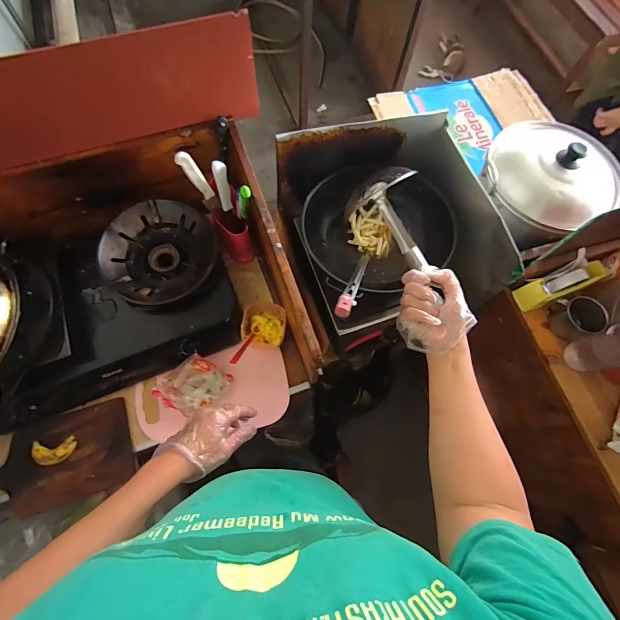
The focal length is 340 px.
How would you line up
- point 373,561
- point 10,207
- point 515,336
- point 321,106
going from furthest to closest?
1. point 321,106
2. point 515,336
3. point 10,207
4. point 373,561

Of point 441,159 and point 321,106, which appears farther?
point 321,106

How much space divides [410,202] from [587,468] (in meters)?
0.73

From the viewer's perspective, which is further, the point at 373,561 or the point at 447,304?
the point at 447,304

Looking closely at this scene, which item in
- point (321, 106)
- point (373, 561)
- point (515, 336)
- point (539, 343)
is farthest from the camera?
point (321, 106)

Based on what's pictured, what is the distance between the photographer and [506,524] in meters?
0.33

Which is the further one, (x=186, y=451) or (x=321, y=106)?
(x=321, y=106)

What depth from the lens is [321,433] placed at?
110.1 cm

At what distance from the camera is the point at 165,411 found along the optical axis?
0.77 m

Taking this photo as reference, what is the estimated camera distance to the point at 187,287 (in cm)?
73.3

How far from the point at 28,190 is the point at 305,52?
56.79 inches

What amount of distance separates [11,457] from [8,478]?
0.140 feet

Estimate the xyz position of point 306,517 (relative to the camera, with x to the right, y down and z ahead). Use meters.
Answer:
(-0.003, 0.194, 0.316)

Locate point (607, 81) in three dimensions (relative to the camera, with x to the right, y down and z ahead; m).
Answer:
(1.090, -0.838, 1.239)

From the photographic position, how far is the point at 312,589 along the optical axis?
223 mm

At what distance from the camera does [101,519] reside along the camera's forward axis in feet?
1.34

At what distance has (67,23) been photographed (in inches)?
77.38

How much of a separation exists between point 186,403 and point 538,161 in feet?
3.17

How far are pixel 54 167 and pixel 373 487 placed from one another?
1.44m

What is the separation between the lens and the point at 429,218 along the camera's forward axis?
2.508ft

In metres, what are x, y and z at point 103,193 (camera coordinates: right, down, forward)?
(-0.501, -0.284, 0.822)

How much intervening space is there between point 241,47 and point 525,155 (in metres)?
0.66

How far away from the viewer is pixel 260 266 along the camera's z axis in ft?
2.96
